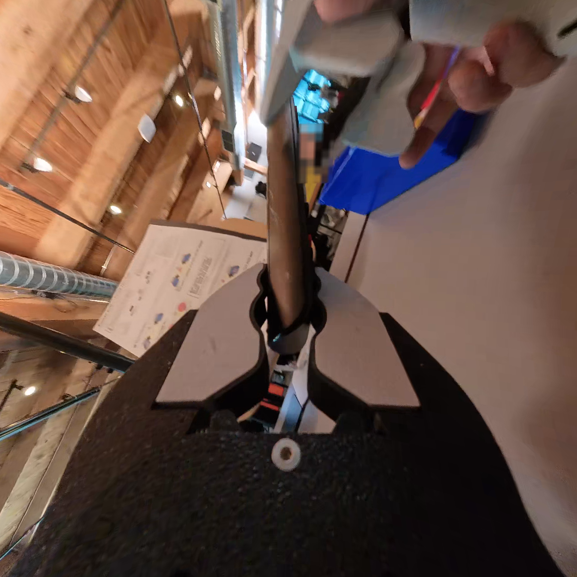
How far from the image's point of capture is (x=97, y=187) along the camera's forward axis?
298.3 cm

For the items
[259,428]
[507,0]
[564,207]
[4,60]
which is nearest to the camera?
[507,0]

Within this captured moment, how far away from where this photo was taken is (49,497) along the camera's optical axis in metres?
4.48

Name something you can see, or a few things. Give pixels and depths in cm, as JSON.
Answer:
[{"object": "black remote control", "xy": [282, 218], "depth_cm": 11.0}, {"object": "bin", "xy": [374, 181], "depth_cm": 34.9}]

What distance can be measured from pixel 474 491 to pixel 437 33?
180 millimetres

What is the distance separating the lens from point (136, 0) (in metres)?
2.82

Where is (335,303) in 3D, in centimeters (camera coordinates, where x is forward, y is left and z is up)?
(9.7, -1.9, -0.6)

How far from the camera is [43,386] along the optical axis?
371.3 cm

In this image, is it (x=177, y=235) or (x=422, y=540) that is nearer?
(x=422, y=540)

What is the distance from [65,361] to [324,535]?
528.1 cm

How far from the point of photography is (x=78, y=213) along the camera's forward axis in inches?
114.88

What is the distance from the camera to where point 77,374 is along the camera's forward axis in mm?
4245

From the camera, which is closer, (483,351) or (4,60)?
(483,351)

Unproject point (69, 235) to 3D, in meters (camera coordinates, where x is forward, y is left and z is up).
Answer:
(2.876, 2.597, 0.634)

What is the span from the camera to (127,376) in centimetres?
6.8

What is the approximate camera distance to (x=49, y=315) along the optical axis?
100.99 inches

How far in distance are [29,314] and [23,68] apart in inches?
80.93

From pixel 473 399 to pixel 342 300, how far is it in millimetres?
117
